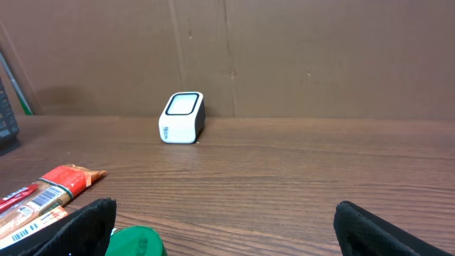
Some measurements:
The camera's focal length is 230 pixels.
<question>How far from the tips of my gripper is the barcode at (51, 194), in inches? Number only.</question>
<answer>15.8</answer>
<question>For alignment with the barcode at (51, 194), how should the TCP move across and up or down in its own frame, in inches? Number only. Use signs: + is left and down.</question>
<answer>11.1, 7.1</answer>
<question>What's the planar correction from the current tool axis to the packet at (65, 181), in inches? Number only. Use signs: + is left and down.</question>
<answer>11.0, 7.1</answer>
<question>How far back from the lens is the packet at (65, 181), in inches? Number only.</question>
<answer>15.6</answer>
